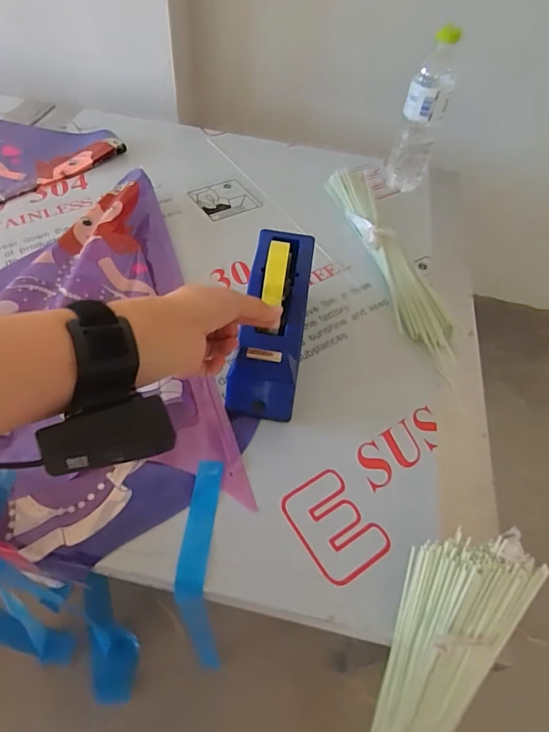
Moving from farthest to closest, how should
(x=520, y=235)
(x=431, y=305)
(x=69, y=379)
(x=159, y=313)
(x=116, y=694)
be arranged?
(x=520, y=235) → (x=116, y=694) → (x=431, y=305) → (x=159, y=313) → (x=69, y=379)

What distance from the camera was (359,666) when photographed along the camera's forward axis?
729 millimetres

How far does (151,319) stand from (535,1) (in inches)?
40.83

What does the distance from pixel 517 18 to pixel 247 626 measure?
1226mm

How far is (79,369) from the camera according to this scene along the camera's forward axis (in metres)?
0.251

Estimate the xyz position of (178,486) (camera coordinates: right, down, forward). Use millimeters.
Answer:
(-91, 114, 426)

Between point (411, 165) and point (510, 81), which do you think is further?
point (510, 81)

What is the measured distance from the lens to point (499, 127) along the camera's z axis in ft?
3.551

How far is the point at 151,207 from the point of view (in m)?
0.674

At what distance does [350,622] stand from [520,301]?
1219 millimetres

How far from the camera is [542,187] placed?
117.0cm

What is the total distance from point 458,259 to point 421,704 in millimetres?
1194

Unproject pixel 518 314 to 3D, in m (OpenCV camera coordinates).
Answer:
(0.702, -0.148, 1.310)

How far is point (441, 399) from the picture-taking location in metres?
0.517

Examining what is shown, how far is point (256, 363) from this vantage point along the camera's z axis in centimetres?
41.3

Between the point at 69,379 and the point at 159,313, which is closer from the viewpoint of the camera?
the point at 69,379

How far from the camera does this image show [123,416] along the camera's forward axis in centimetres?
26.2

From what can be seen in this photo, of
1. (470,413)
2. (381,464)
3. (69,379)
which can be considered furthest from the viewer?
(470,413)

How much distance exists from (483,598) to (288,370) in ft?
0.754

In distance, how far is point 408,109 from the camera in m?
0.701

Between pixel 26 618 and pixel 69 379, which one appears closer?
pixel 69 379

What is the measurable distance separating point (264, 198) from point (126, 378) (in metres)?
0.552

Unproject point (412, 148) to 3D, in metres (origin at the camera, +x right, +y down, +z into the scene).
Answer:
(0.226, -0.356, 0.741)
